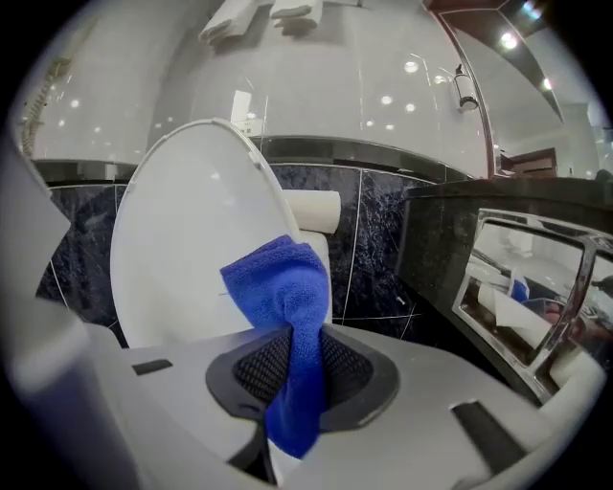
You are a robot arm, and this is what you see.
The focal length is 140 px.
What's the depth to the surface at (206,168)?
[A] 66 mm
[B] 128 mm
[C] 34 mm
B
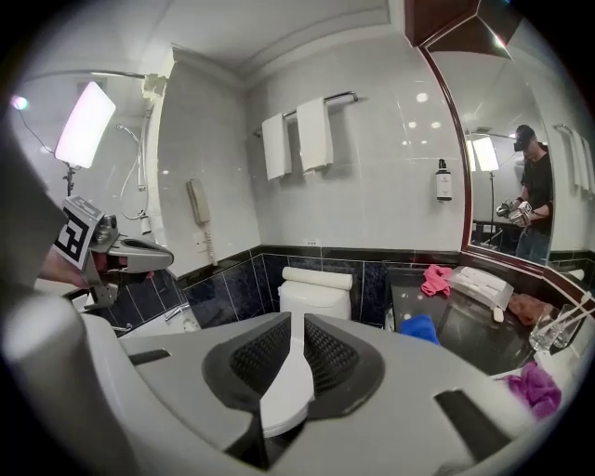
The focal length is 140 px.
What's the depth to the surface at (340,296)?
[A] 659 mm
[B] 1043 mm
A
